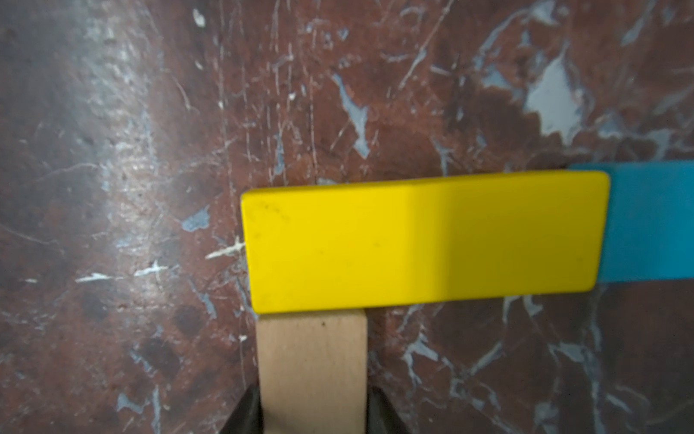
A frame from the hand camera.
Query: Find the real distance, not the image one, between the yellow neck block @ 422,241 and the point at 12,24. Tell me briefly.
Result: Going straight from the yellow neck block @ 422,241 to the point at 12,24 covers 0.117 m.
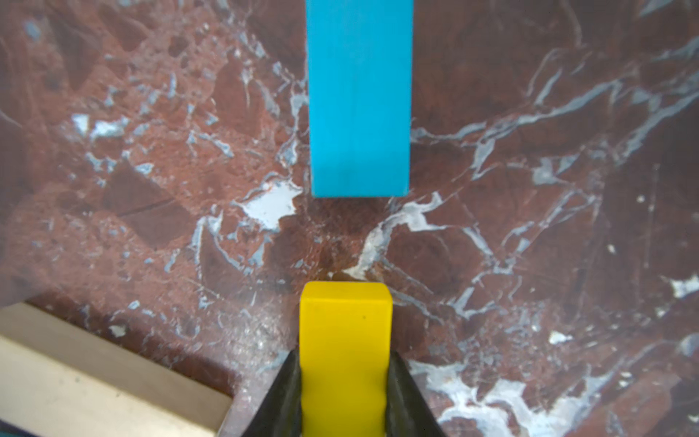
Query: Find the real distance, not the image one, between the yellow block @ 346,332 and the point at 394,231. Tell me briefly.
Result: Going straight from the yellow block @ 346,332 to the point at 394,231 covers 0.036 m.
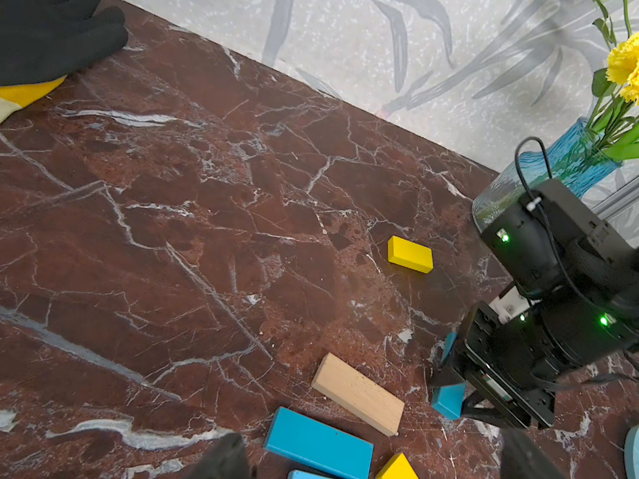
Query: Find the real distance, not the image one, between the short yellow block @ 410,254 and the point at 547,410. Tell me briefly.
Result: Going straight from the short yellow block @ 410,254 to the point at 547,410 covers 0.220 m.
